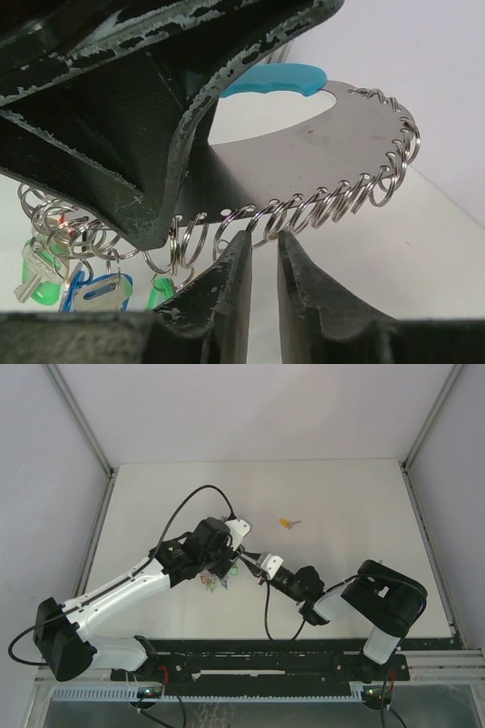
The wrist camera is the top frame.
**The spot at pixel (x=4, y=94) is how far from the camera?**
0.09 m.

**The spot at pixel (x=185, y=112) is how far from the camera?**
0.09 m.

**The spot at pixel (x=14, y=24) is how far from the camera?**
0.08 m.

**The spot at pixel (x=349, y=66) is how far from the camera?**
0.69 m.

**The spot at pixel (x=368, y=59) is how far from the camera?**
0.66 m.

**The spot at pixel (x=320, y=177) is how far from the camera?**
0.16 m.

